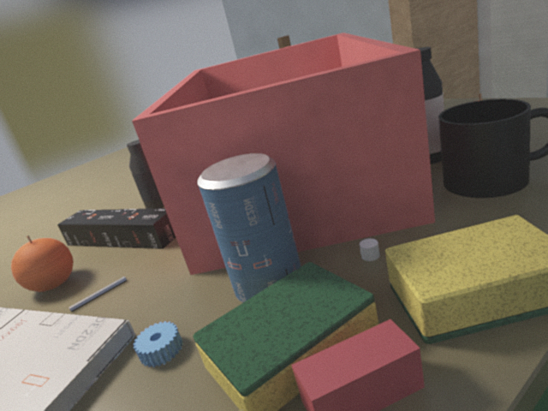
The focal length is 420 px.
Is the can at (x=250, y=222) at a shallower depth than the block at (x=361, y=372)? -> Nope.
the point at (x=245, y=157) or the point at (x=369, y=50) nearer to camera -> The point at (x=245, y=157).
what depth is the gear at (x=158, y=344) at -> Approx. 334mm.
